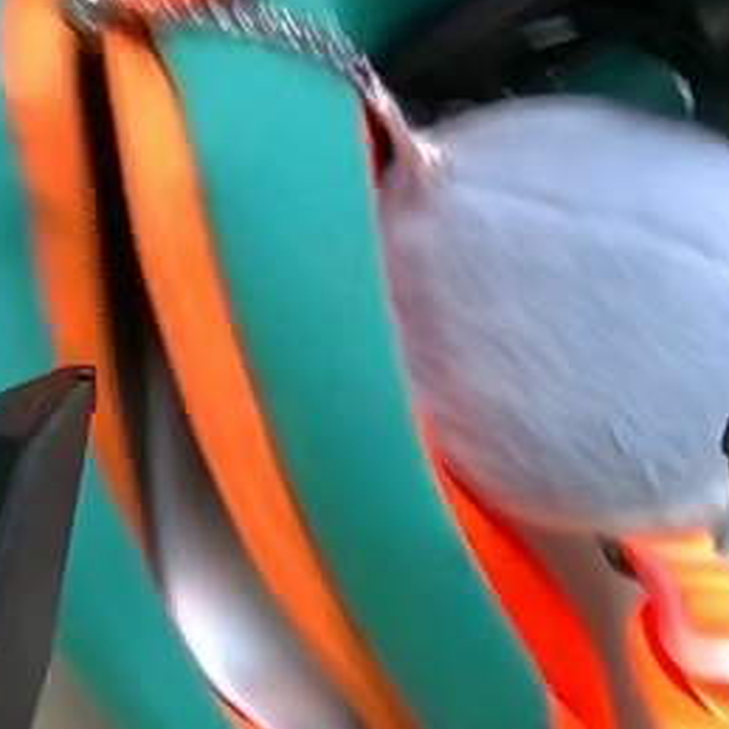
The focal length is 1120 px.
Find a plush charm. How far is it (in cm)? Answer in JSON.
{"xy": [612, 282], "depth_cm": 17.2}
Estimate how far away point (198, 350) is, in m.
0.16
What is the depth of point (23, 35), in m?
0.15
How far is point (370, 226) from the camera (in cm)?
15.4
